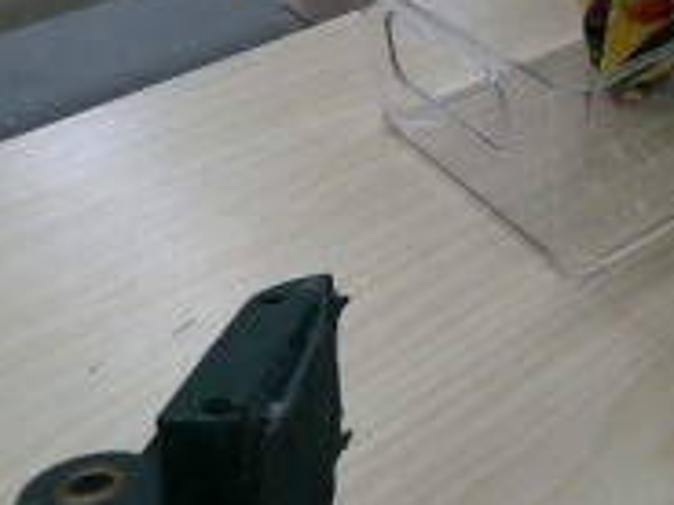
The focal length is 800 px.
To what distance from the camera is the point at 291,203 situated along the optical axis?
352mm

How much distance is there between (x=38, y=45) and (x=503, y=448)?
2.153m

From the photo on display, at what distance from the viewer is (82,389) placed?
28.9 centimetres

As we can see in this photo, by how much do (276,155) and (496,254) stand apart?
0.131m

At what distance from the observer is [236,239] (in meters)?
0.338

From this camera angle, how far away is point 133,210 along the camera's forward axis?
0.371m

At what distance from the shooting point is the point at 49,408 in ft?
0.939

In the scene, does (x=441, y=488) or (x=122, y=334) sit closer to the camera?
(x=441, y=488)

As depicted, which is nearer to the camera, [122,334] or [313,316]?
[313,316]

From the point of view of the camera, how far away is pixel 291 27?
1.994 m

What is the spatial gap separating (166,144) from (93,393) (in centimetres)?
16.1

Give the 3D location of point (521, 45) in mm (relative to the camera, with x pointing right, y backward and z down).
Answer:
(100, -425, -112)

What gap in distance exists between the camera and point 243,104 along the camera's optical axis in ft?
1.409

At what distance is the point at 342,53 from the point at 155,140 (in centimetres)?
11.4

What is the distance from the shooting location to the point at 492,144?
1.159ft

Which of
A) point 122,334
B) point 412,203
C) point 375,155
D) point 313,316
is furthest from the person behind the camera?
point 375,155

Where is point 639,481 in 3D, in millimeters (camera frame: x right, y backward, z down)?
(85, -212, 65)

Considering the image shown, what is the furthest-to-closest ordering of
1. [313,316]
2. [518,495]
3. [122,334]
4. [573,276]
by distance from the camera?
1. [122,334]
2. [573,276]
3. [518,495]
4. [313,316]

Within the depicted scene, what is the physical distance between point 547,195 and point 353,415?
0.419 ft

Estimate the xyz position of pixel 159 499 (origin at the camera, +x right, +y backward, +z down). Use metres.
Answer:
(-0.014, -0.068, 0.020)

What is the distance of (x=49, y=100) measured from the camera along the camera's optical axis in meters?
1.908

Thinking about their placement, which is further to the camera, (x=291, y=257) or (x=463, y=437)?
(x=291, y=257)

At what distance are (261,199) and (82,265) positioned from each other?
0.076m
